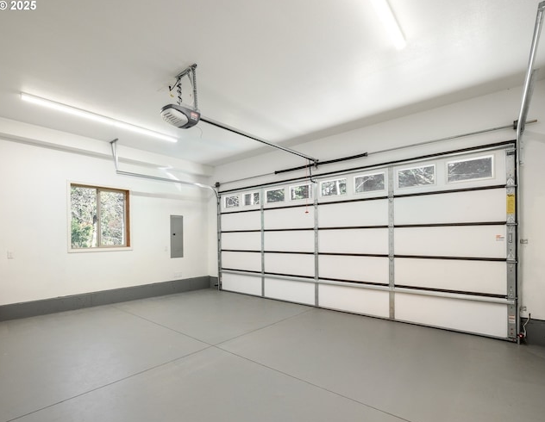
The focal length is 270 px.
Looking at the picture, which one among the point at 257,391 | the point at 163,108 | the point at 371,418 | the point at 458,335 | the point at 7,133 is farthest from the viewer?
the point at 7,133

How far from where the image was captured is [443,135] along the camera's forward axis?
4114 millimetres

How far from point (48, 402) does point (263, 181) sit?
5.09 metres

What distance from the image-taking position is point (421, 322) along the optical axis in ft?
13.7

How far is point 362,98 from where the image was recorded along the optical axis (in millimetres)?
3926

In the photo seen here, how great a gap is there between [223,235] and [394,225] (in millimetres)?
4425

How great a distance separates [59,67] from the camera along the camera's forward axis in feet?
10.1

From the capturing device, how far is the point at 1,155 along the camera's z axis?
15.0 ft

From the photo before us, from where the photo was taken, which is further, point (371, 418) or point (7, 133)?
point (7, 133)

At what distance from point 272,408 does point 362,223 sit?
344 centimetres

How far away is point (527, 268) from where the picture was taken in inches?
137

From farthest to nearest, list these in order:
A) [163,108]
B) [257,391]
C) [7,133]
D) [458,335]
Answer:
1. [7,133]
2. [458,335]
3. [163,108]
4. [257,391]

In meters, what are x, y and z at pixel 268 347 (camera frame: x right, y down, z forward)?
(-0.05, 1.76, 3.42)

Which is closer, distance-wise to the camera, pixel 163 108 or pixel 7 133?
pixel 163 108

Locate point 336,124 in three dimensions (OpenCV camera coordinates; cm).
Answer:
(117, -157, 484)

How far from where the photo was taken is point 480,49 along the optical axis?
286cm

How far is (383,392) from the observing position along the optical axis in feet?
7.93

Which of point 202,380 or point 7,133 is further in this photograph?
point 7,133

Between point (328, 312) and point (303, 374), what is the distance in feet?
7.97

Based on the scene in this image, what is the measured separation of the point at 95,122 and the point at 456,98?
584 cm

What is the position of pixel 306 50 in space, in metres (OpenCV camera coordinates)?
(0.37, -1.73, 2.87)

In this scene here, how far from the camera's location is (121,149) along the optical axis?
5.87m

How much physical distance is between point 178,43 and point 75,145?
3.83 m
